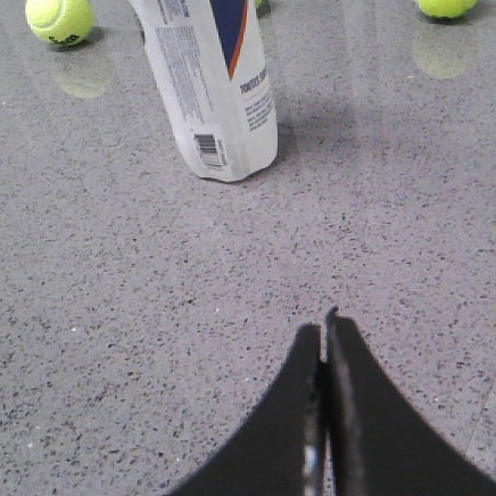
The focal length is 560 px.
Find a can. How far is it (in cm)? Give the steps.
Location: (205, 64)
Edge pixels: (152, 71), (262, 46)
Size in the image = sqrt((262 - 152)**2 + (71 - 46)**2) = 113 px
Physical size ~ 6.9 cm
Distance from the camera = focal length * physical size / size in the image = 560 * 6.9 / 113 = 34.2 cm
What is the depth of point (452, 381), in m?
0.260
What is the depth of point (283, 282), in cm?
32.0
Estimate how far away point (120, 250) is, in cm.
35.8
